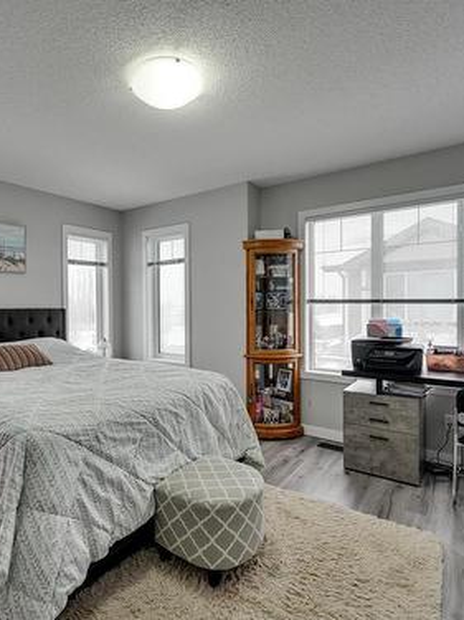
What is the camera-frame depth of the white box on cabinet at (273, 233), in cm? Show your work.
Edge pixels: (253, 234), (291, 232)
Actual size across the view ≈ 36.9 cm
Size in the image = √((291 − 253)² + (234 − 232)²) = 38 px
Focal length ≈ 390 px
Depth = focal length × actual size / size in the image = 390 × 36.9 / 38 = 378.7 cm
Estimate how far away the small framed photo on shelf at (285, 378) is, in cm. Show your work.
Edge pixels: (285, 368), (283, 392)
Actual size across the view ≈ 24.3 cm
Size in the image = √((285 − 283)² + (392 − 368)²) = 24 px
Depth = focal length × actual size / size in the image = 390 × 24.3 / 24 = 394.9 cm
